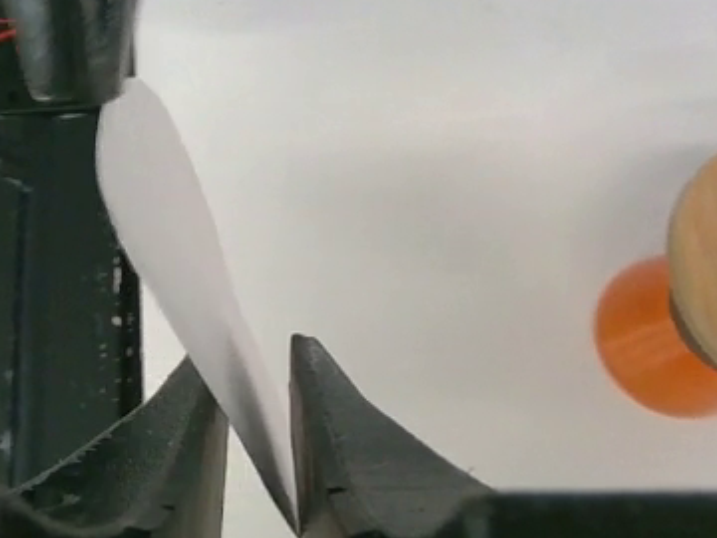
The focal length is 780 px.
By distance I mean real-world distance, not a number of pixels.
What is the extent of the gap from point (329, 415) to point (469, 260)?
0.366 meters

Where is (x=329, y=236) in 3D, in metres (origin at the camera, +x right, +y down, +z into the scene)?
(-0.018, -0.019, 0.457)

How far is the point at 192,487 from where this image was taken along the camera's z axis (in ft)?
0.265

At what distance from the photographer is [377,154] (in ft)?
1.558

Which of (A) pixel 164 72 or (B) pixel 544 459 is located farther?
(A) pixel 164 72

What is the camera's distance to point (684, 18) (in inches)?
20.46

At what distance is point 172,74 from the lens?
48.0 cm

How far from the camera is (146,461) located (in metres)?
0.084

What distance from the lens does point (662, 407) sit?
0.434 metres

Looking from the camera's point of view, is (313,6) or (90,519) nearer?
(90,519)

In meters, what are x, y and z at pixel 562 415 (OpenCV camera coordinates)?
(0.109, 0.079, 0.437)

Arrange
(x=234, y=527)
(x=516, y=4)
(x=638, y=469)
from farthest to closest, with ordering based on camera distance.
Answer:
(x=516, y=4), (x=638, y=469), (x=234, y=527)

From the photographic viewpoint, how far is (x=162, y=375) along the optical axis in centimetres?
42.5

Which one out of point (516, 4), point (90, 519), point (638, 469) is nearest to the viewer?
point (90, 519)

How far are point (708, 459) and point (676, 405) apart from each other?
37 millimetres

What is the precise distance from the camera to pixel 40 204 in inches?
17.42

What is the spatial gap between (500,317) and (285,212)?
0.449 feet

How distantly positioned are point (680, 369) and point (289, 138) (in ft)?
0.811

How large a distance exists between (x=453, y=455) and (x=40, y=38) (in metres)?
0.369

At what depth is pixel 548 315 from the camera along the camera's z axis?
1.488 feet

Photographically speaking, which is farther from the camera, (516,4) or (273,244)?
(516,4)

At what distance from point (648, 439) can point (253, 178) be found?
0.861ft

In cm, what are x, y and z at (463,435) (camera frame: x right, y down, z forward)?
(5.5, 8.9, 42.9)
